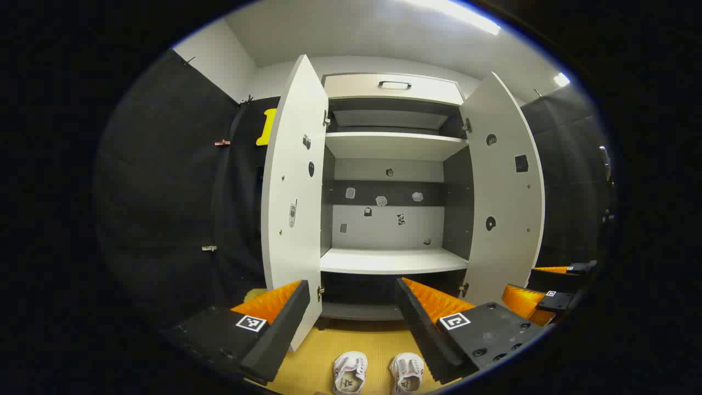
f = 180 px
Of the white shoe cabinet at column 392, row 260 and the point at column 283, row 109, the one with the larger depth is the white shoe cabinet at column 392, row 260.
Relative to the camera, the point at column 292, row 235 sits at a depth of 305 mm.
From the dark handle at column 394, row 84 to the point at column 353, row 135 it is 267 mm.
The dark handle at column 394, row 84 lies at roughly 466 mm from the camera.
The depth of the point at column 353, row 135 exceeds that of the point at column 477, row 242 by 126 mm.
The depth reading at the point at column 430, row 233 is 687 mm.
